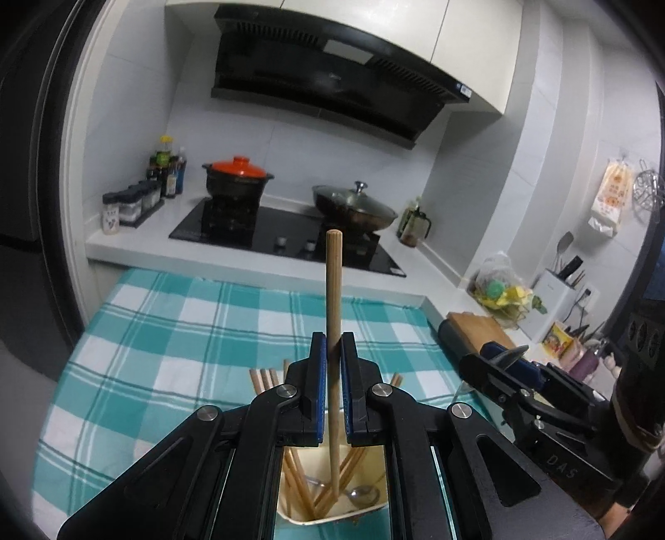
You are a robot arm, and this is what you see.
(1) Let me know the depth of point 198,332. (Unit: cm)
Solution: 45.7 centimetres
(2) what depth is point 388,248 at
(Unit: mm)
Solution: 1068 millimetres
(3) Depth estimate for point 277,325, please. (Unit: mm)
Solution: 554 millimetres
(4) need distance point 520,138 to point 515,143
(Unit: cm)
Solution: 2.9 centimetres
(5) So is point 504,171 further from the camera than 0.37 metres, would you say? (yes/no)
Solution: yes
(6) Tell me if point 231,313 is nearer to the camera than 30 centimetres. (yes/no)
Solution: no
